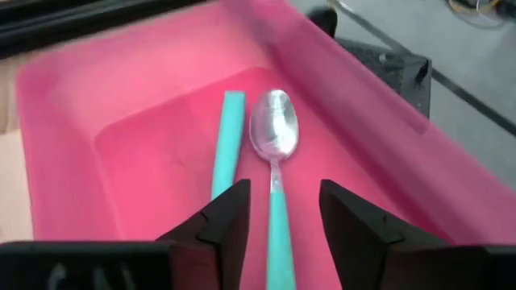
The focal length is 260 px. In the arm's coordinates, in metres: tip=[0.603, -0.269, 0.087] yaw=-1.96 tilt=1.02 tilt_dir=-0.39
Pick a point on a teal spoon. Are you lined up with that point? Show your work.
Teal spoon: at (276, 169)
Going straight down, the gripper lands at: (279, 239)
Offset right in the image ≈ 0.001 m
Offset up in the image ≈ 0.051 m
Image right, in the arm's axes = (cos(yaw), sin(yaw)) = (cos(-1.96), sin(-1.96)) = (-0.379, -0.925)
Image up, in the arm's axes = (-sin(yaw), cos(yaw)) = (0.925, -0.379)
Move = offset right · image right + offset up · image up = 0.001 · (-0.379, -0.925) + 0.051 · (0.925, -0.379) = (0.047, -0.020) m
Target = tip + move = (0.603, -0.269) + (0.047, -0.020) = (0.650, -0.289) m
Length of the move = √(0.047² + (-0.020)²) = 0.051 m
Lined up (within 0.02 m)? 0.051 ≥ 0.02, so no
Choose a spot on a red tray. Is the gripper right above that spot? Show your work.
Red tray: at (121, 113)
Going straight down, the gripper lands at: (279, 239)
Offset right in the image ≈ -0.127 m
Offset up in the image ≈ 0.101 m
Image right, in the arm's axes = (cos(yaw), sin(yaw)) = (cos(-1.96), sin(-1.96)) = (-0.379, -0.925)
Image up, in the arm's axes = (-sin(yaw), cos(yaw)) = (0.925, -0.379)
Move = offset right · image right + offset up · image up = -0.127 · (-0.379, -0.925) + 0.101 · (0.925, -0.379) = (0.142, 0.079) m
Target = tip + move = (0.603, -0.269) + (0.142, 0.079) = (0.745, -0.190) m
Length of the move = √(0.142² + 0.079²) = 0.162 m
Lined up (within 0.02 m)? 0.162 ≥ 0.02, so no
